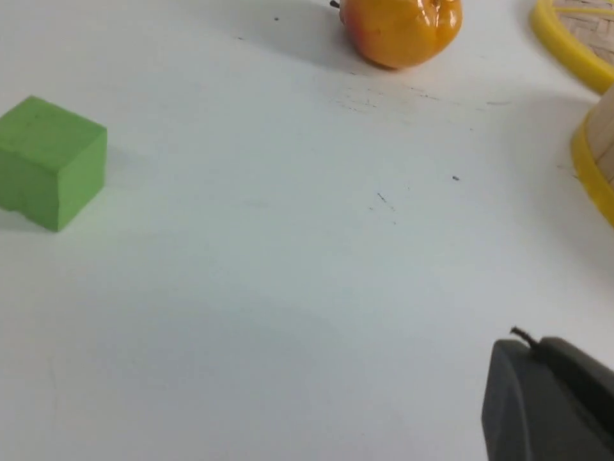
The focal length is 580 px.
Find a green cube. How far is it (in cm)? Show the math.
Location: (43, 161)
Edges: (16, 212), (63, 108)
Size in pixels = sqrt((63 - 16)^2 + (212 - 108)^2) = 114 px
Actual size ≈ 4.7 cm
Distance from the camera = focal length * actual size / size in pixels = 580 * 4.7 / 114 = 23.9 cm
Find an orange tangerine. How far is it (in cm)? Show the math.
Location: (401, 29)
Edges: (348, 35), (456, 35)
Size in pixels = 456 - 348 = 108 px
Actual size ≈ 7.5 cm
Distance from the camera = focal length * actual size / size in pixels = 580 * 7.5 / 108 = 40.3 cm
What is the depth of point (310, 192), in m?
0.306
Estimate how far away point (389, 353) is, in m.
0.251
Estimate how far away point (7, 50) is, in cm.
31.1
